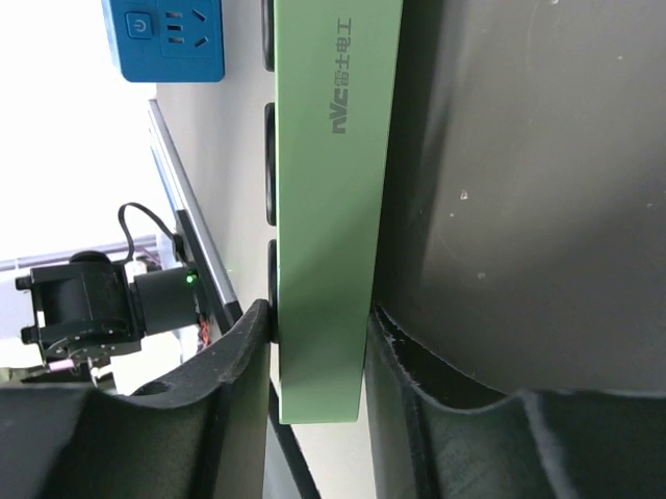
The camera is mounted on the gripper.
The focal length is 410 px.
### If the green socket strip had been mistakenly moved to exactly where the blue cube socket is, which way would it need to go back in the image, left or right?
Right.

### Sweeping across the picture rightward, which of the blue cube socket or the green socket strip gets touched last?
The green socket strip.

